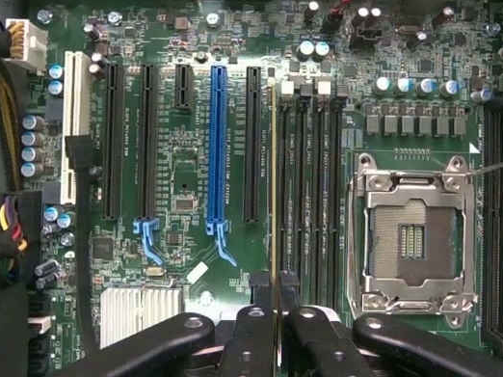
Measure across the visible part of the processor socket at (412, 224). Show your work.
Real span ≈ 8.3 cm
Endpoints: (410, 313), (414, 170)
Span in the image = sqrt((414 - 410)^2 + (313 - 170)^2) = 143 px
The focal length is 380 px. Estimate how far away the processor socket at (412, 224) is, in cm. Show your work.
Distance from the camera = focal length * real span / span in the image = 380 * 8.3 / 143 = 22.1 cm
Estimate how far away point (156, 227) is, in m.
0.220
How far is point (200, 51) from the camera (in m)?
0.223
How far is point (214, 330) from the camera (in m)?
0.100
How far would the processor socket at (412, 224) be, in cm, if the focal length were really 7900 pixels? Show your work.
Distance from the camera = focal length * real span / span in the image = 7900 * 8.3 / 143 = 458.5 cm
